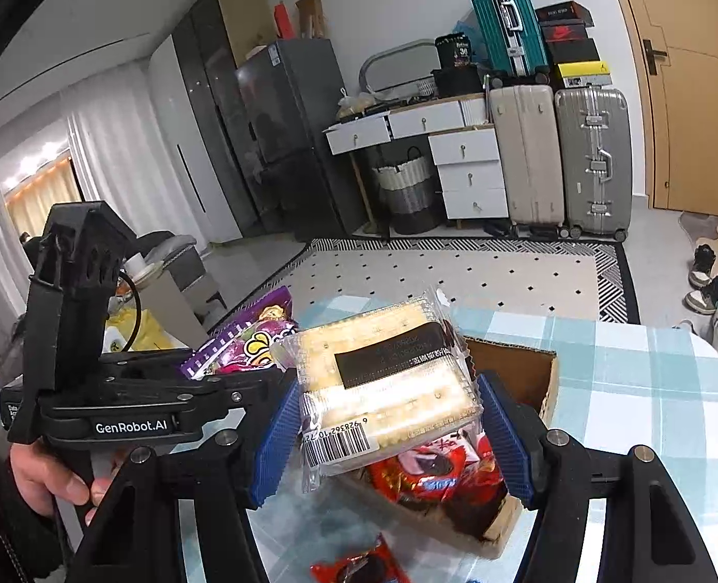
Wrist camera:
<question>I'd like to know which is nearer the camera: pixel (369, 110) or pixel (235, 281).</question>
<answer>pixel (369, 110)</answer>
<question>distance from camera to pixel (643, 175), in m? Digits only.</question>
<answer>1.19</answer>
<question>Checking: how far is pixel (387, 89) from my camera right now, in m? Digits only.</question>
<answer>1.70</answer>
